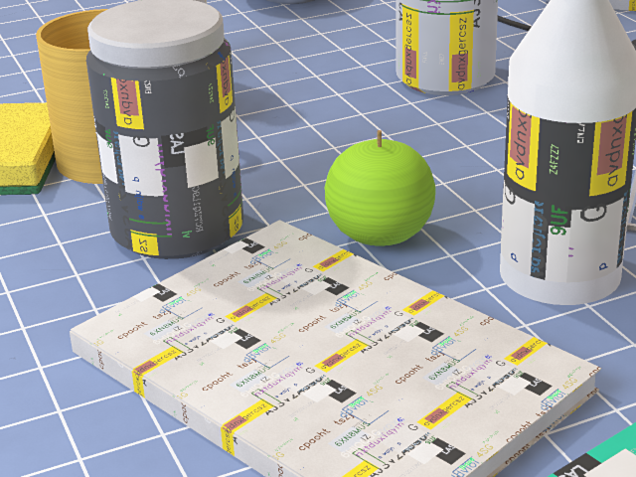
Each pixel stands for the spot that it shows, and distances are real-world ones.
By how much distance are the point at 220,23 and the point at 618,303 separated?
0.28m

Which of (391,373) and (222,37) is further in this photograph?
(222,37)

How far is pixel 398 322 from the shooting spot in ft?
2.16

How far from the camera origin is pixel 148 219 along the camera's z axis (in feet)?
2.40

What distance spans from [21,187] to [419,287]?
297 mm

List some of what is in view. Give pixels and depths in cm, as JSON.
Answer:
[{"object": "jar", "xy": [166, 126], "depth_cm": 70.1}]

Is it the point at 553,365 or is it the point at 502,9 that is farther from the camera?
the point at 502,9

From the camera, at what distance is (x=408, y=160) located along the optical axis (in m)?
0.73

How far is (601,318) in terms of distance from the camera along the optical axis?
0.68m

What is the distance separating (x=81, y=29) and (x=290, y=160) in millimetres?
171

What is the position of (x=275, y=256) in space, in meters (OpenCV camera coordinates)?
(-0.025, 0.011, 0.722)

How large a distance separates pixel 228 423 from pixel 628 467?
0.19m

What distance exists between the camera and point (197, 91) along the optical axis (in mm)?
699

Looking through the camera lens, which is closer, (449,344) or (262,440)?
(262,440)

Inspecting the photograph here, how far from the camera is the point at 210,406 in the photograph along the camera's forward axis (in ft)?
1.98

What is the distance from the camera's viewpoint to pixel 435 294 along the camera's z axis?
2.236 feet

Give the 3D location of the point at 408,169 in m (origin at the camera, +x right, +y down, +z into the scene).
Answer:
(0.053, -0.040, 0.725)

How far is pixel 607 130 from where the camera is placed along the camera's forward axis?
0.64 m
